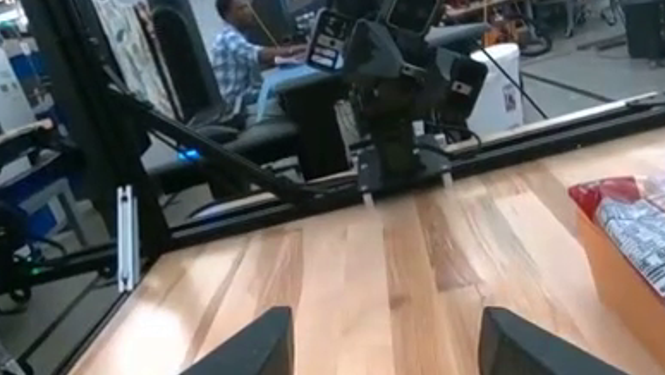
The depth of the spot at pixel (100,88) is 706 mm.
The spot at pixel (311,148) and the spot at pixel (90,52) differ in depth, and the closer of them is the spot at pixel (90,52).
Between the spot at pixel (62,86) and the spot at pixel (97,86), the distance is 40 mm.
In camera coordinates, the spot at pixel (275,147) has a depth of 1260 mm.
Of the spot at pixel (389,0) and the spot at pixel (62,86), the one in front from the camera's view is the spot at pixel (389,0).
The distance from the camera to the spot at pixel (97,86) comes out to 703 mm.
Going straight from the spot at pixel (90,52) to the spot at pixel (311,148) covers 620 mm.
